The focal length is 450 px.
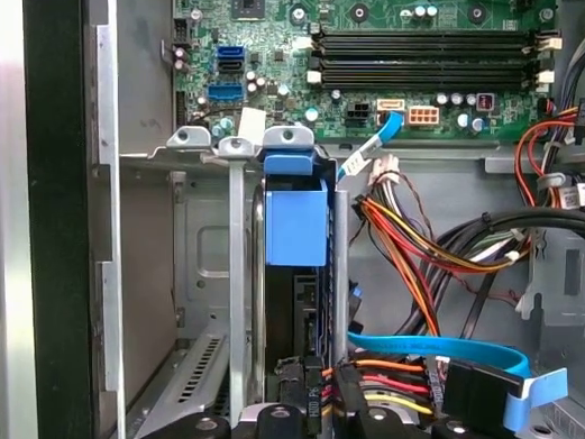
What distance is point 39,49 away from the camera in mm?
137

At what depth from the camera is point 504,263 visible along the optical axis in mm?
253

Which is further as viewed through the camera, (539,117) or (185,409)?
(539,117)

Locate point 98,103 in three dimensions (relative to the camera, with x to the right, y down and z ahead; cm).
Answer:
(-6.4, -3.8, 14.4)

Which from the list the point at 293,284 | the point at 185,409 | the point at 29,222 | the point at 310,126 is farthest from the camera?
the point at 310,126

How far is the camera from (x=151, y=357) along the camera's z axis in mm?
244

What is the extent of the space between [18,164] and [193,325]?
172mm

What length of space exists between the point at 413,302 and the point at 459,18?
0.613 ft

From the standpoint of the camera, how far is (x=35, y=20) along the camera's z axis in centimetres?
13.6

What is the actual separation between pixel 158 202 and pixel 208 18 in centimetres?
12.7

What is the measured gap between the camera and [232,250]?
0.531 feet

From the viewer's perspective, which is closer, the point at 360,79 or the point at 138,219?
the point at 138,219

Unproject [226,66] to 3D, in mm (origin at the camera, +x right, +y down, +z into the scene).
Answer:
(-43, -99, 287)

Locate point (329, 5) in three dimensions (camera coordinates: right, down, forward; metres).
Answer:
(0.024, -0.141, 0.290)

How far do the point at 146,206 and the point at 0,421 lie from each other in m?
0.23

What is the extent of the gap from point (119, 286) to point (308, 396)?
2.88 inches

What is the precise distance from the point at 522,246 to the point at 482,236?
0.084 feet

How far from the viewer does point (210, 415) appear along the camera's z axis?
11.2 centimetres

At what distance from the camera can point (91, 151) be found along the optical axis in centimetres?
14.3

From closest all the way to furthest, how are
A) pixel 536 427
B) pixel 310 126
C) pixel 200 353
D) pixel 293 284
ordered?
1. pixel 293 284
2. pixel 536 427
3. pixel 200 353
4. pixel 310 126

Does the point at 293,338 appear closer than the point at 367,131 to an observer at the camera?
Yes

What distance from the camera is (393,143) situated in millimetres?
300

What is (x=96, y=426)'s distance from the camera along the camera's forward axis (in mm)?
147
